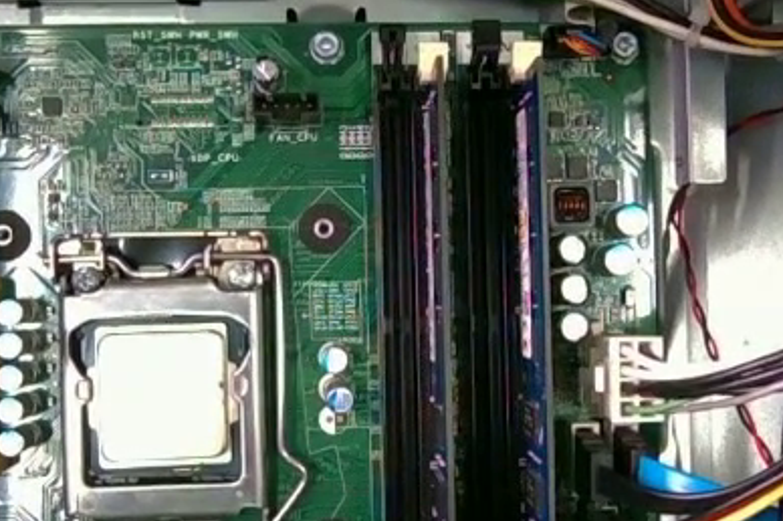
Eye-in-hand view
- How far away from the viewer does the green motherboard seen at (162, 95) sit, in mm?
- 190 mm
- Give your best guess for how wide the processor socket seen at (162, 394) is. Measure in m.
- 0.030 m
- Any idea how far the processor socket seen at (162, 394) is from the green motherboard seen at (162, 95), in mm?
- 71 mm
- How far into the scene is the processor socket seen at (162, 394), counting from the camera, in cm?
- 18.4 cm
